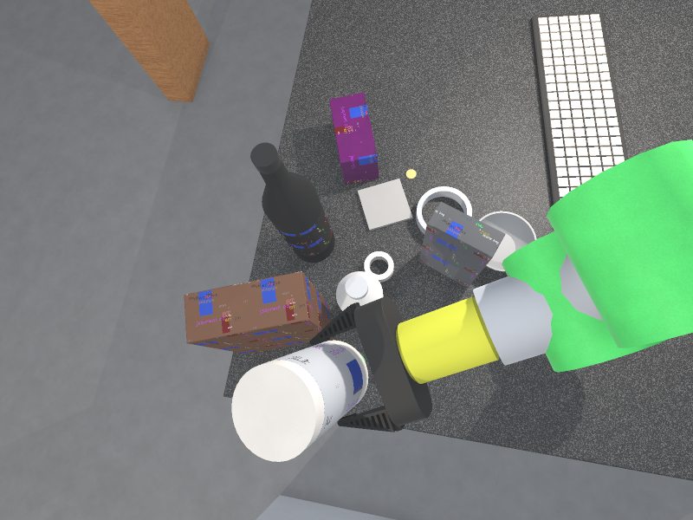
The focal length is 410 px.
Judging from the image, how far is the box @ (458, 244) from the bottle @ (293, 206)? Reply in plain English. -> Roughly 221 millimeters in a straight line.
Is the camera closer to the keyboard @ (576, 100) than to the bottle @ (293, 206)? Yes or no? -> No.
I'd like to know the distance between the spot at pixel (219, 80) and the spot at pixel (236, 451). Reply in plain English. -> Just about 1364 millimeters.
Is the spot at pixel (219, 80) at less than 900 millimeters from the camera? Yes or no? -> No.
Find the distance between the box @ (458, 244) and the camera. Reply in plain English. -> Somewhere near 541 millimeters.
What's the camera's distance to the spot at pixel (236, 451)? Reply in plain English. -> Roughly 1244 millimeters from the viewpoint.
